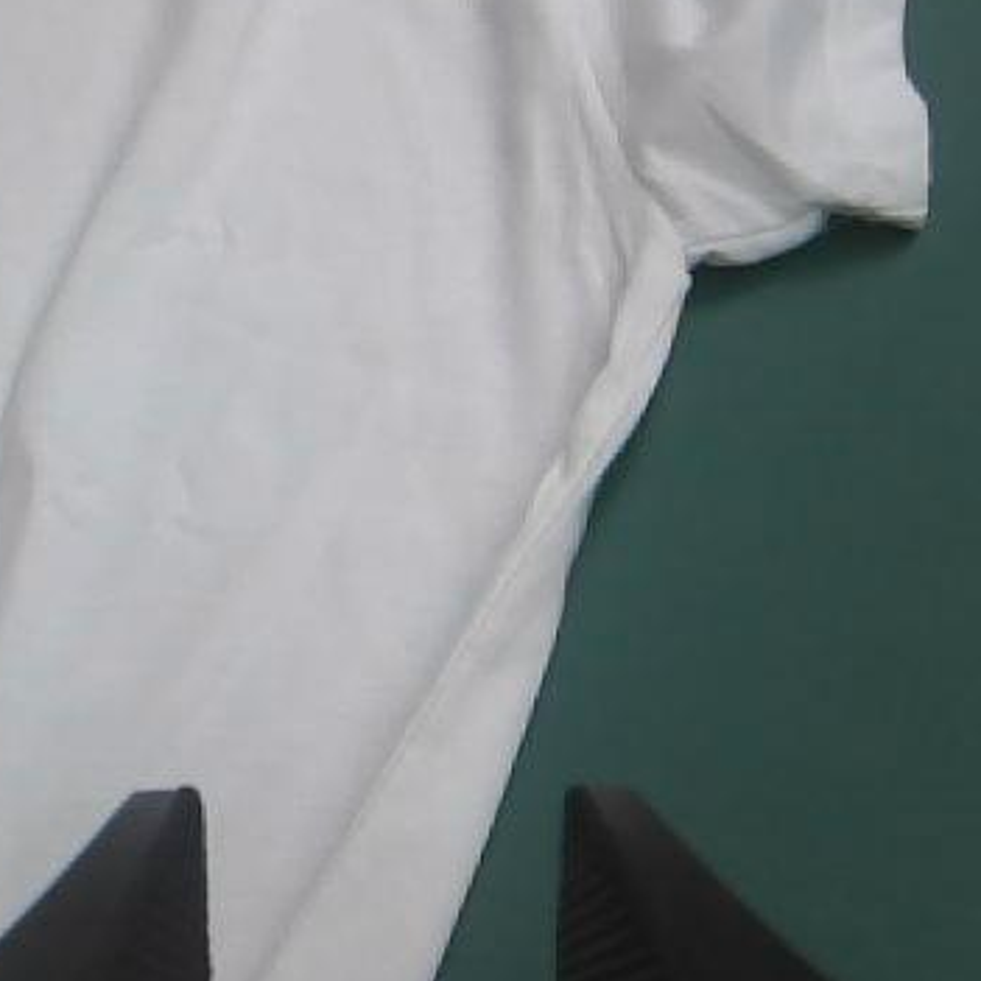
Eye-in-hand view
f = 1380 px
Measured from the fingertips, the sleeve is 30.6 cm away.
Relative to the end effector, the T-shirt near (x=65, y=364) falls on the left.
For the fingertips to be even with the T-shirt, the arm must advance 21.5 cm.
